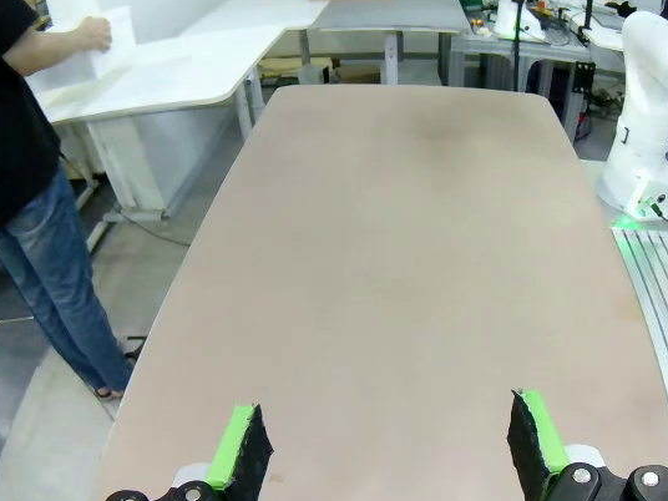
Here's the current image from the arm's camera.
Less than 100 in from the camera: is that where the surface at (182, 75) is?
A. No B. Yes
B.
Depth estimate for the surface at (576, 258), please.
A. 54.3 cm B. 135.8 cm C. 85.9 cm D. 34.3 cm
A.
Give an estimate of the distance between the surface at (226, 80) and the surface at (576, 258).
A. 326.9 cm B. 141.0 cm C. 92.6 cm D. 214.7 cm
C.
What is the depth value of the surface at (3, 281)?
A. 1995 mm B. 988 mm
A.
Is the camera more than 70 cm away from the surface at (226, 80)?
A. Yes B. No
A.
